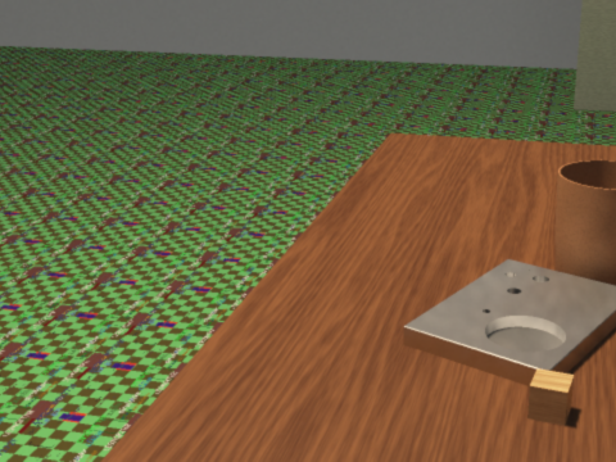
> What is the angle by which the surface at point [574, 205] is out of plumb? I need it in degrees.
1
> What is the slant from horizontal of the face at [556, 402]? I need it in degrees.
90
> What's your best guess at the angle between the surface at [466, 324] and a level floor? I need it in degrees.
0
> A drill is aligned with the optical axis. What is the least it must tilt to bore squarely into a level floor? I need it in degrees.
70
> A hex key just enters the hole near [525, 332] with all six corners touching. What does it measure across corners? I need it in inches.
2
